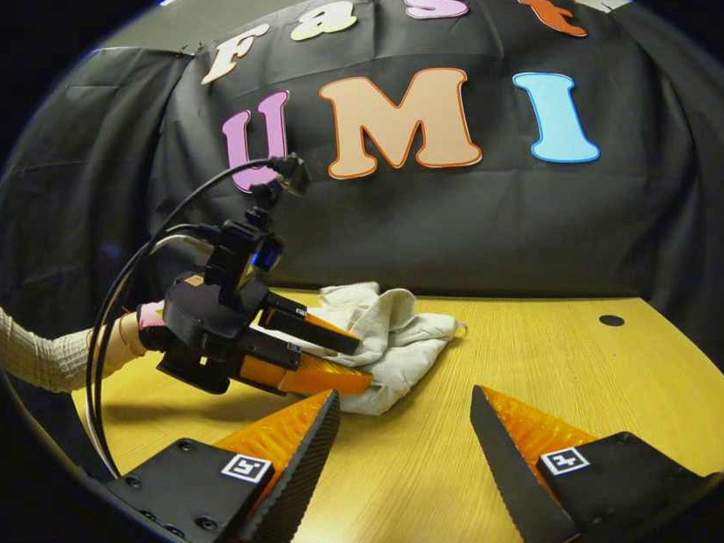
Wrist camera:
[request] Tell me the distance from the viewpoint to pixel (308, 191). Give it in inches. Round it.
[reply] 28 inches
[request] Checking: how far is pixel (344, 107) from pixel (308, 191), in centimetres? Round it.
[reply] 27 centimetres
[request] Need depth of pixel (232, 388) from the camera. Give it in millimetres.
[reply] 363 millimetres
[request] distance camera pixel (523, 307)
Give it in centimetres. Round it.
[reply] 54 centimetres
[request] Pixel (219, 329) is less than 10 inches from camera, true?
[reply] yes
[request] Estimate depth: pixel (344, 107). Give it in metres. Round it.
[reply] 0.60 metres
